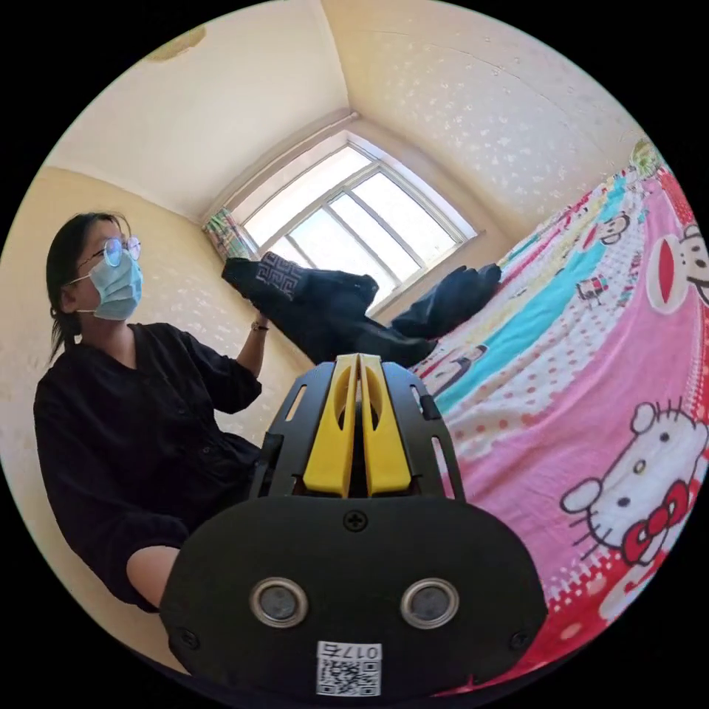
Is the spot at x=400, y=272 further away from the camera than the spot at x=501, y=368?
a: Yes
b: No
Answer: a
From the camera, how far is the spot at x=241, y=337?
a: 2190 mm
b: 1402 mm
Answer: b
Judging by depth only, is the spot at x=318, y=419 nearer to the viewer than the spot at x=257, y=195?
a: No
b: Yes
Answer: b
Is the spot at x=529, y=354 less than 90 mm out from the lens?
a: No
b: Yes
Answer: a
